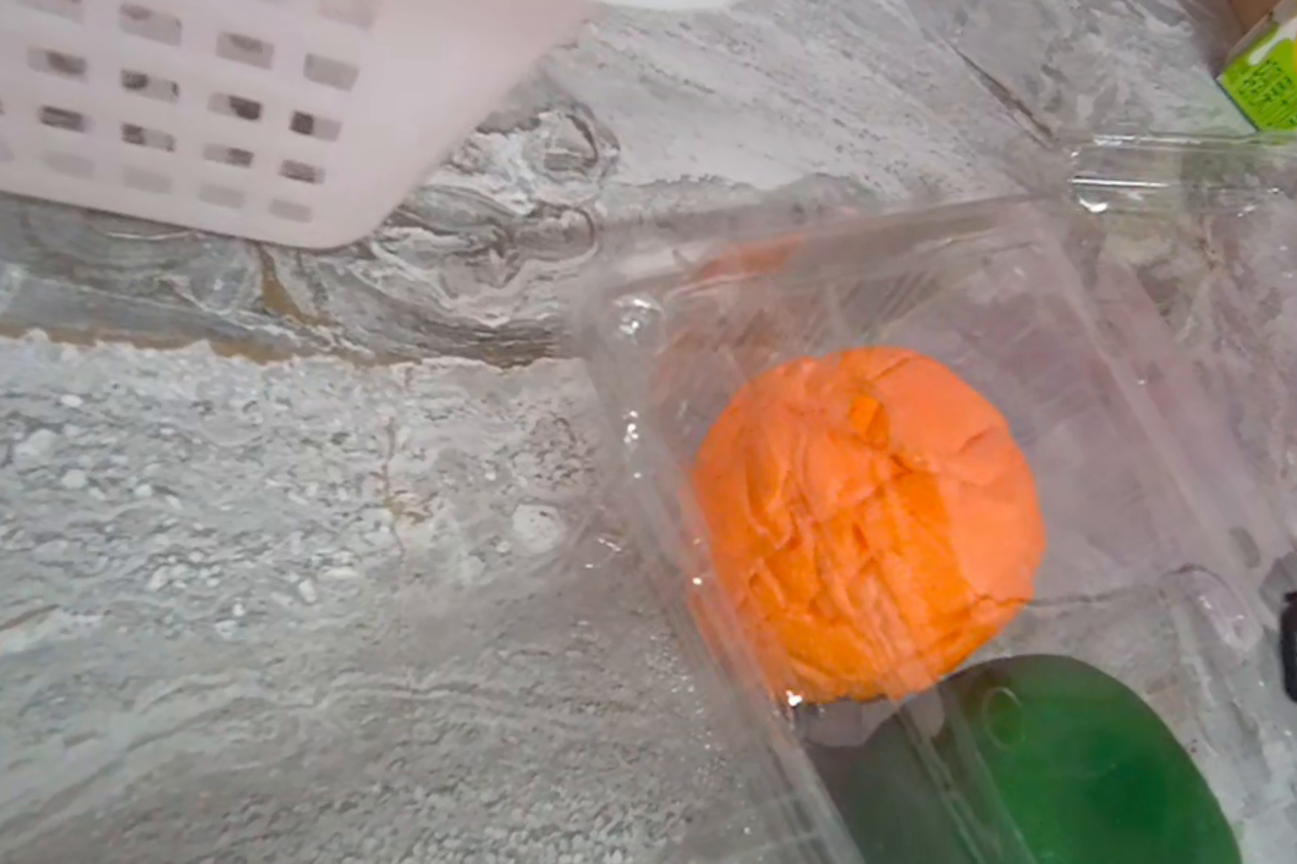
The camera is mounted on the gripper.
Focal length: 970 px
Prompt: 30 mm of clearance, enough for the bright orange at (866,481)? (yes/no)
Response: no

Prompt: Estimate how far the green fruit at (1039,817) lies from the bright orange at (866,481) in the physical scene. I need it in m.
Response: ~0.059 m

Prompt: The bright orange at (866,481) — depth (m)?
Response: ~0.166 m

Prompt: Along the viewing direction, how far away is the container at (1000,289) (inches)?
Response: ~12.2 in

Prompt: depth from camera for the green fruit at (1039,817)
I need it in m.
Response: ~0.160 m

